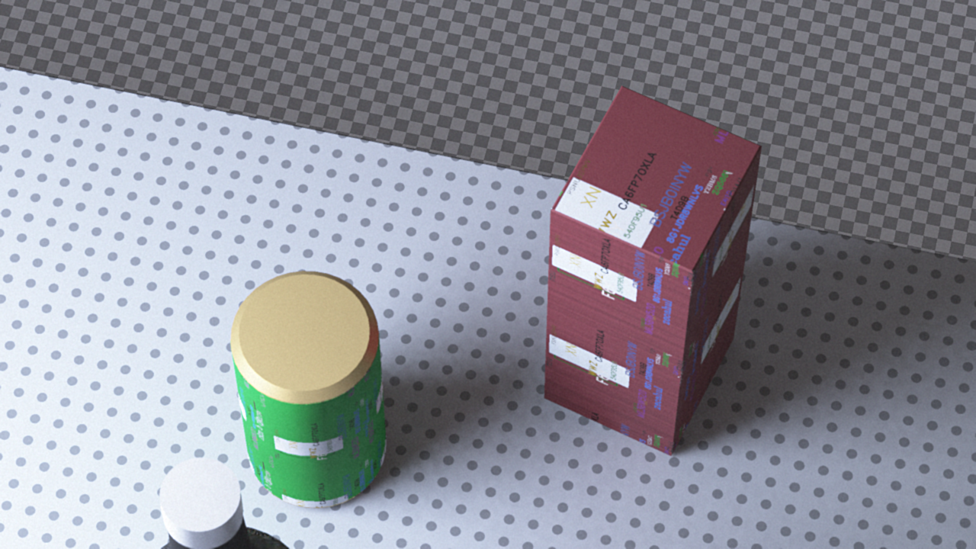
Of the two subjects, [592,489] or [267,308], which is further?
[592,489]

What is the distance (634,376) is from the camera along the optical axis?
148.9cm

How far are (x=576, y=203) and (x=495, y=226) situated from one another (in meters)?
0.211

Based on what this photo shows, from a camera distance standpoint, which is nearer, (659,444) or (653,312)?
(653,312)

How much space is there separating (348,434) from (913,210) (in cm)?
105.9

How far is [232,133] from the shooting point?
1.627 meters

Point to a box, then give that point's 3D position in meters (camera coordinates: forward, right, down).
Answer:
(646, 268), at (1.395, 0.068, -0.002)

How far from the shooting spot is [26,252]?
159.5 cm

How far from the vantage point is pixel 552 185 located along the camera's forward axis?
1.612 metres

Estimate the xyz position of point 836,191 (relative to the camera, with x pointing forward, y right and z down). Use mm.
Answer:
(2454, 264, -63)

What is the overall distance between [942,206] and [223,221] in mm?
969

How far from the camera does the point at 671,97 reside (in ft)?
8.179

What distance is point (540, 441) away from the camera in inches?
60.89

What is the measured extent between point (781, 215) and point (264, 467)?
100.2 centimetres

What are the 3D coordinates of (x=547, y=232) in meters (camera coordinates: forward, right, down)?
(1.600, 0.029, -0.021)

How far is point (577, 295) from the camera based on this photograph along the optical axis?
57.00 inches

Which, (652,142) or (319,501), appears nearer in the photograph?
(652,142)

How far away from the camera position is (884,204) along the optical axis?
2449 mm
